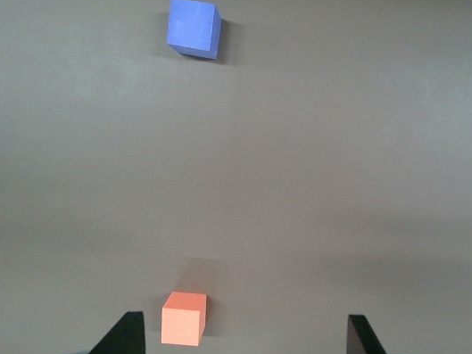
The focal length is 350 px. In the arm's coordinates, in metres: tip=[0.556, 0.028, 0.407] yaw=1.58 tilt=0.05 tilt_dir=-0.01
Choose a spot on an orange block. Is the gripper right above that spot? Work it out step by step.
Orange block: pixel (183, 318)
Spot straight below the gripper: (263, 189)
Offset right in the picture: about -0.129 m
Offset up in the picture: about -0.201 m
Picture right, in the arm's axes = (cos(yaw), sin(yaw)) = (cos(1.58), sin(1.58)) = (-0.009, 1.000)
Picture up, in the arm's axes = (-sin(yaw), cos(yaw)) = (-1.000, -0.009)
Move = offset right * picture right + offset up * picture up = -0.129 * (-0.009, 1.000) + (-0.201) * (-1.000, -0.009) = (0.202, -0.127) m
Goal = tip + move = (0.556, 0.028) + (0.202, -0.127) = (0.758, -0.099) m
Distance to move = sqrt(0.202^2 + (-0.127)^2) = 0.239 m
Lined up (within 0.02 m)? 0.239 >= 0.02, so no
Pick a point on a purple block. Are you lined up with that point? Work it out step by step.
Purple block: pixel (194, 28)
Spot straight below the gripper: (263, 189)
Offset right in the picture: about -0.090 m
Offset up in the picture: about 0.231 m
Picture right, in the arm's axes = (cos(yaw), sin(yaw)) = (cos(1.58), sin(1.58)) = (-0.009, 1.000)
Picture up, in the arm's axes = (-sin(yaw), cos(yaw)) = (-1.000, -0.009)
Move = offset right * picture right + offset up * picture up = -0.090 * (-0.009, 1.000) + 0.231 * (-1.000, -0.009) = (-0.230, -0.092) m
Goal = tip + move = (0.556, 0.028) + (-0.230, -0.092) = (0.326, -0.064) m
Distance to move = sqrt((-0.230)^2 + (-0.092)^2) = 0.248 m
Lined up (within 0.02 m)? 0.248 >= 0.02, so no
